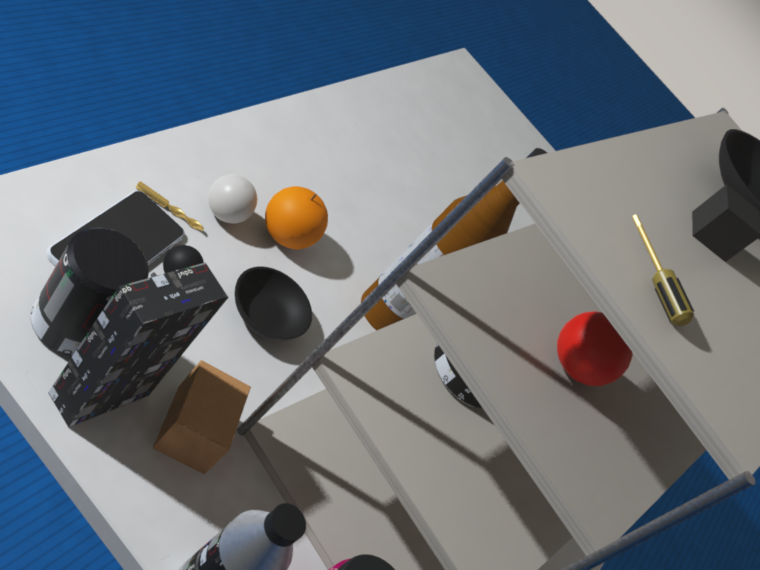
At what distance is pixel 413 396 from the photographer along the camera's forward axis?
860 millimetres

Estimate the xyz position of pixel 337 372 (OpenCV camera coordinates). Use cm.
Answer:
(-3.9, 7.9, 82.2)

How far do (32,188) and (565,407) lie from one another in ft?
1.91

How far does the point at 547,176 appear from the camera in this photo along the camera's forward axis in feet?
2.20

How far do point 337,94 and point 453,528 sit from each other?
30.25 inches

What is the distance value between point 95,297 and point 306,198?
344 mm

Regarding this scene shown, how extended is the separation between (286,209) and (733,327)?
1.757ft

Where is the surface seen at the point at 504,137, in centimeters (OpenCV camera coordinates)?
(21.7, -25.7, 158.5)

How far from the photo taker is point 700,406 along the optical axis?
606mm

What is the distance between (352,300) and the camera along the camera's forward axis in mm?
1120

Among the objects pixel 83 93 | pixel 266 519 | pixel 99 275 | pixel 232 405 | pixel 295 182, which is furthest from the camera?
pixel 83 93

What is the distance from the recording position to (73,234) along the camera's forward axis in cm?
92.4

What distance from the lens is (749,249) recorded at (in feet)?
2.65

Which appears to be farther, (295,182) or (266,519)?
(295,182)

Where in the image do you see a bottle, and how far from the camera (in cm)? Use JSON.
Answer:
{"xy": [252, 542], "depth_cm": 70.2}

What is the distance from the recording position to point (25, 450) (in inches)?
68.90

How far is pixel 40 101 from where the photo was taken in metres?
2.29

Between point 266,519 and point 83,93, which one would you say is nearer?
point 266,519
